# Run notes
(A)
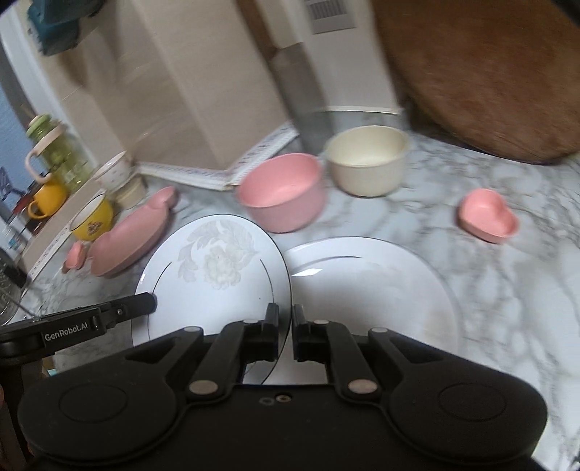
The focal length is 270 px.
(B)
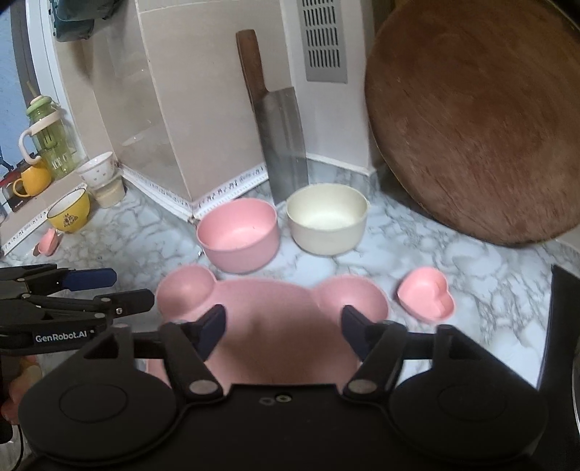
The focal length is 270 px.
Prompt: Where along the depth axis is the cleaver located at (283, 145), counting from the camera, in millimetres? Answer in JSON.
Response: {"estimate_mm": 435}

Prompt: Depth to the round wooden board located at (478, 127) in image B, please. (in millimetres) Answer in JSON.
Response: {"estimate_mm": 246}

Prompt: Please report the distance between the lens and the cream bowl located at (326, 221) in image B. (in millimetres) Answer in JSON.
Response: {"estimate_mm": 419}

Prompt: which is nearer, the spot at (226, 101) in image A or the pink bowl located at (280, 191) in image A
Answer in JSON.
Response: {"estimate": "spot at (226, 101) in image A"}

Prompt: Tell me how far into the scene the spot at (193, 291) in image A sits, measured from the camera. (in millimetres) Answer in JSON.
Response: {"estimate_mm": 200}

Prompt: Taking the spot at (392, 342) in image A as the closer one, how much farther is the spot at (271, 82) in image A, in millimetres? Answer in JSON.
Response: {"estimate_mm": 278}

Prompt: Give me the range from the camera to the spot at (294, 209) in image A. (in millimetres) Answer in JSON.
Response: {"estimate_mm": 302}

